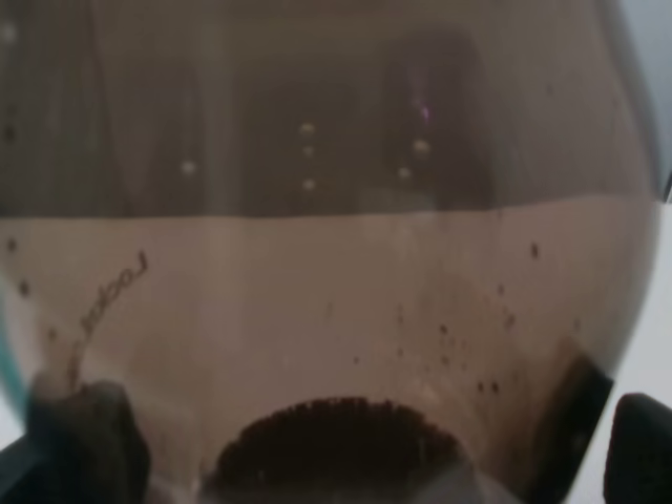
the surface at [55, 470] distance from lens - 0.094 m.
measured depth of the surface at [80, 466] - 0.102 m.
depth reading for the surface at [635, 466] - 0.103 m.
